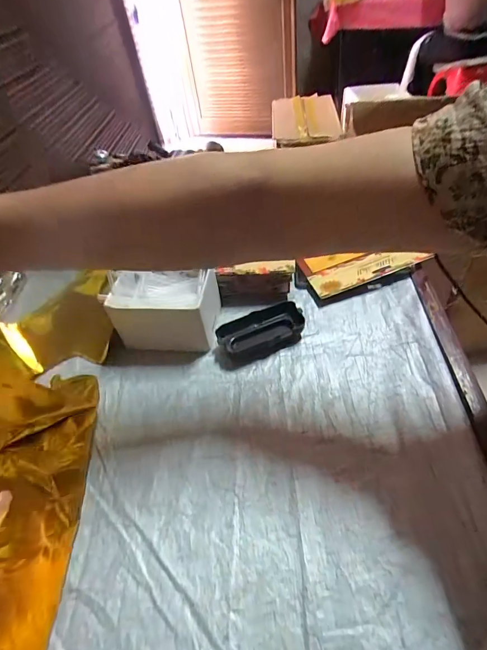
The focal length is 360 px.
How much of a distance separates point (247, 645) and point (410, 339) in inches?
13.50

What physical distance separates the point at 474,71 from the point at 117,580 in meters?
2.932

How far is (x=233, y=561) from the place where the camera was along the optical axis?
1.016ft

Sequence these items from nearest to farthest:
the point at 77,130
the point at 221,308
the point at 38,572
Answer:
1. the point at 38,572
2. the point at 221,308
3. the point at 77,130

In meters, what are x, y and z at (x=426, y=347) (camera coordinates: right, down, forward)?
(0.218, 0.027, 0.419)

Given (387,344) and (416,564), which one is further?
(387,344)

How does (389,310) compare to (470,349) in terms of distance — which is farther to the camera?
(470,349)

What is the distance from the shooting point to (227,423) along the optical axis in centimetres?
40.1

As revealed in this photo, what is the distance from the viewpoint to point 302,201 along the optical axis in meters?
0.259

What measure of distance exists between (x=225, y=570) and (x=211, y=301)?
1.057ft

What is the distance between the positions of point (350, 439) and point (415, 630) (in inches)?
6.11

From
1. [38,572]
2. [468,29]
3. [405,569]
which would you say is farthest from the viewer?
[468,29]

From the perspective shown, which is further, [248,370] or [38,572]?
[248,370]

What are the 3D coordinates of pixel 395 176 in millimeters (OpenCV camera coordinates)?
(104, -101, 245)

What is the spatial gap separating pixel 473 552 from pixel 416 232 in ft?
0.886

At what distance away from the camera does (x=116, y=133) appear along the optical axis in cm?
175.9

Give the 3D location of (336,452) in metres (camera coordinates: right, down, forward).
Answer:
(0.095, 0.130, 0.361)

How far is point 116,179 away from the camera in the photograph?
0.266 meters

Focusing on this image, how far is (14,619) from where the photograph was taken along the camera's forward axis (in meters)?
0.316

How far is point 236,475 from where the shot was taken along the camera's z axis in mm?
360

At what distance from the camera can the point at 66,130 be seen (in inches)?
52.65

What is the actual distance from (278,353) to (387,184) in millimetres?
251

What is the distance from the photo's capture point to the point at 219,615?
28.6 centimetres
